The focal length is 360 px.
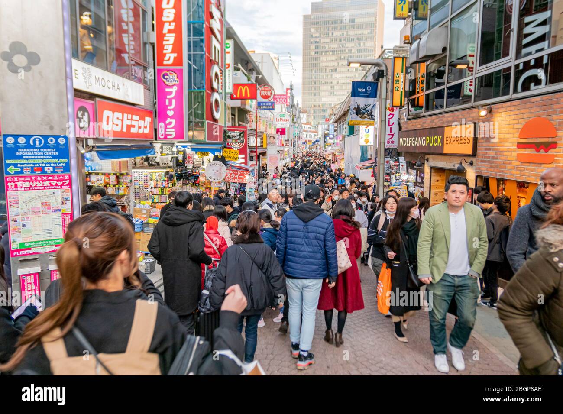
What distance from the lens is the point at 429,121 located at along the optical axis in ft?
42.0

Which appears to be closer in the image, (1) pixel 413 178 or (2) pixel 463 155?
(2) pixel 463 155

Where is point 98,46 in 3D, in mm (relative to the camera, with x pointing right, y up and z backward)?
(-4595, 4028, -9008)

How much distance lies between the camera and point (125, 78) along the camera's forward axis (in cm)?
1012

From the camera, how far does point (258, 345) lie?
488 centimetres

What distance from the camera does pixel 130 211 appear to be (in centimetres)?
1147

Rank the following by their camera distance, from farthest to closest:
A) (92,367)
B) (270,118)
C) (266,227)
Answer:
(270,118) > (266,227) > (92,367)

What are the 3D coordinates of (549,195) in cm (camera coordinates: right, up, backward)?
(246, 10, -329)

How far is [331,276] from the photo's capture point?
14.4 ft

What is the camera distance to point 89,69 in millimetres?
8281

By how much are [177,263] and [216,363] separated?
2971 millimetres

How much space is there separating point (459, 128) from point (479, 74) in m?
1.47

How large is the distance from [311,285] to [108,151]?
6204 millimetres

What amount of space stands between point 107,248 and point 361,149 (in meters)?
27.6

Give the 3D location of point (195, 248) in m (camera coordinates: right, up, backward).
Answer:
(-1.05, -0.51, -4.35)

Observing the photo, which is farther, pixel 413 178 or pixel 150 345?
pixel 413 178

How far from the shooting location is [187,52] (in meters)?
12.7

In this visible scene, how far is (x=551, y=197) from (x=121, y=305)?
3.65 m

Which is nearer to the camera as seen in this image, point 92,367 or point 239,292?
point 92,367

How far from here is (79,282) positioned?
4.83ft

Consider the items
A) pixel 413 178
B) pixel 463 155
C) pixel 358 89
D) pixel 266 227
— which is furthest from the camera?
pixel 413 178

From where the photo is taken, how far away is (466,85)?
1042 centimetres
